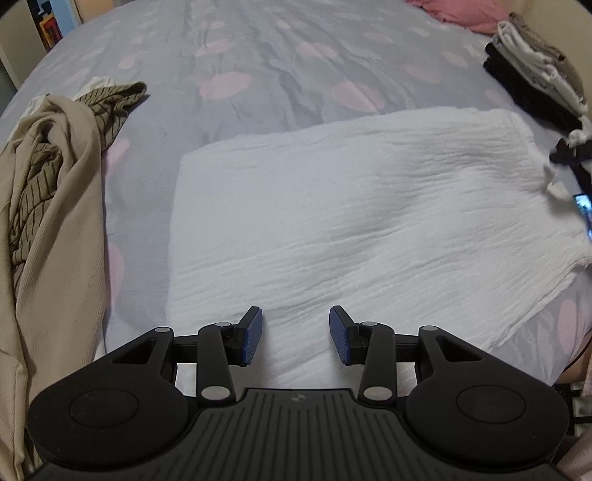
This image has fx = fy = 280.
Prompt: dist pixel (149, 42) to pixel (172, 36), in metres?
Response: 0.056

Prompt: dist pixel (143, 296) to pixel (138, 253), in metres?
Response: 0.040

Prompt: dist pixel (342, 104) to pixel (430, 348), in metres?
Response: 0.311

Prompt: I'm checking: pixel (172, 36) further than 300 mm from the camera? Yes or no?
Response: yes

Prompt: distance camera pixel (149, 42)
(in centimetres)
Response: 41.4

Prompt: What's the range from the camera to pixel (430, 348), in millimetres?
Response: 78

